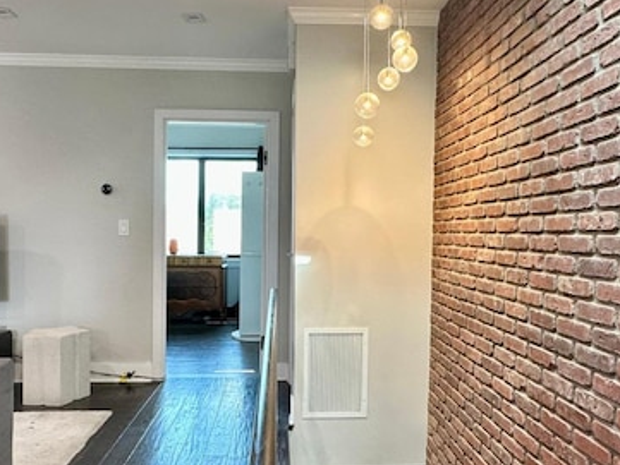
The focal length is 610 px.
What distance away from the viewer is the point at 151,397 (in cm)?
430

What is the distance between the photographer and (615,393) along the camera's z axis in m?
1.88

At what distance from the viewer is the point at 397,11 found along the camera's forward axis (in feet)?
12.3

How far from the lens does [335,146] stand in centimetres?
373

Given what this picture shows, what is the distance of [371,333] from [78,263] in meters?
2.51

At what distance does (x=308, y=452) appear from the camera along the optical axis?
366cm

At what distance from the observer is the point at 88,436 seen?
11.1 feet

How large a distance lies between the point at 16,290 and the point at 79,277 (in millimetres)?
520

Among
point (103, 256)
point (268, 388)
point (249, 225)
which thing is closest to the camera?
point (268, 388)

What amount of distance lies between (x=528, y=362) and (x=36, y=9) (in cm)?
343

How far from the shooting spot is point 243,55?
478cm

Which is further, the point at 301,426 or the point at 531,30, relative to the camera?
the point at 301,426

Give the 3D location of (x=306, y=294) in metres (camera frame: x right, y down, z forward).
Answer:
(-0.03, 0.38, 3.69)

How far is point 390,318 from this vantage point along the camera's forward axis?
376 cm

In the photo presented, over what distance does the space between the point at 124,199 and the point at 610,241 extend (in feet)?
12.3

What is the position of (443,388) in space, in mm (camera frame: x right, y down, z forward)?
(763, 907, 3521)

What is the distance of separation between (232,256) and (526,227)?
634cm

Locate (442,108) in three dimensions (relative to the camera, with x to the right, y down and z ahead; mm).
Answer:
(743, -695, 3704)

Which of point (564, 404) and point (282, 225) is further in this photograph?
point (282, 225)

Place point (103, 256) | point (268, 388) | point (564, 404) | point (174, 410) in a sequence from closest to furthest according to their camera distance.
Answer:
point (268, 388), point (564, 404), point (174, 410), point (103, 256)

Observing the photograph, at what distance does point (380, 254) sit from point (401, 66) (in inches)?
55.9

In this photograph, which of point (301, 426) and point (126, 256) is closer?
point (301, 426)

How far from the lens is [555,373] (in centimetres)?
228
